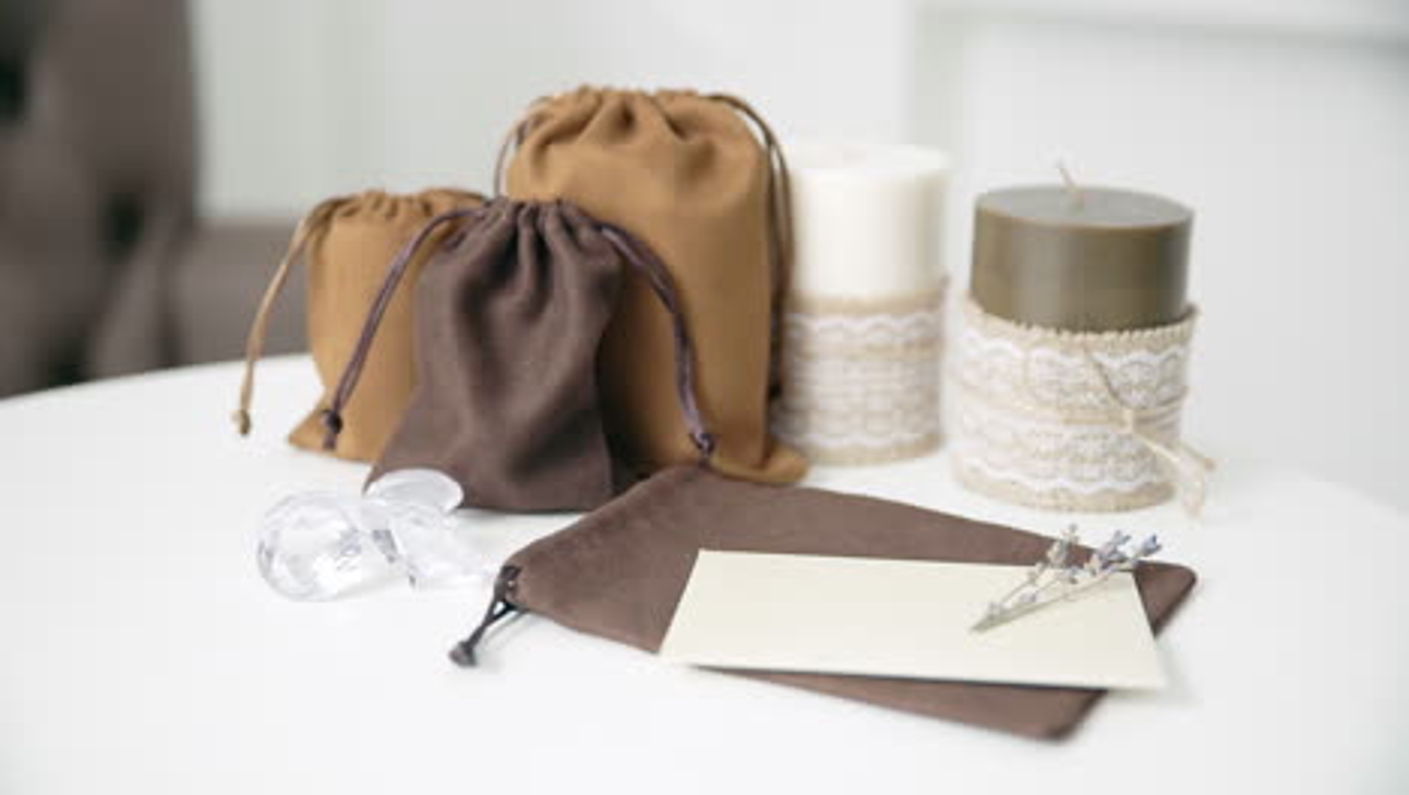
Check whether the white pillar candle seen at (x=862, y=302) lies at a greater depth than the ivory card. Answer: Yes
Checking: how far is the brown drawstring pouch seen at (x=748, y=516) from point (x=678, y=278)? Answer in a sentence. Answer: The estimated distance from point (x=678, y=278) to the brown drawstring pouch seen at (x=748, y=516) is 94 millimeters.
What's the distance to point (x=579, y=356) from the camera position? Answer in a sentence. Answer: The range from the camera to point (x=579, y=356) is 853 millimeters.
